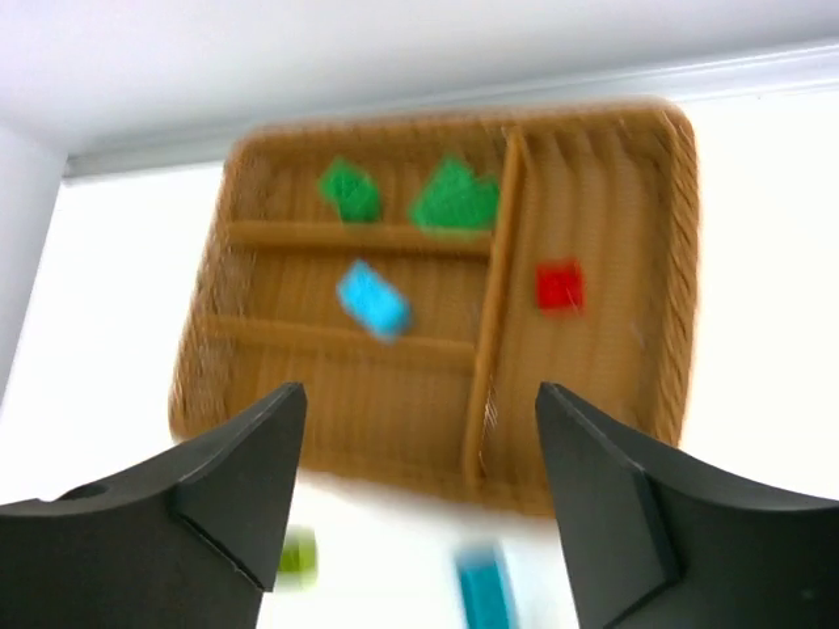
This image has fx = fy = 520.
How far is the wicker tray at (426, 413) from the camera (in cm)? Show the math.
Real size ~ 28.6 cm
Edge pixels: (420, 490), (454, 116)
Size in pixels = sqrt((454 - 420)**2 + (490 - 116)**2) = 376 px
Depth = focal length * real size / size in pixels = 520 * 28.6 / 376 = 39.6 cm
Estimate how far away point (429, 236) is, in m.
0.401
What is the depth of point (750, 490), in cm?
7.3
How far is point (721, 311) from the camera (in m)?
0.366
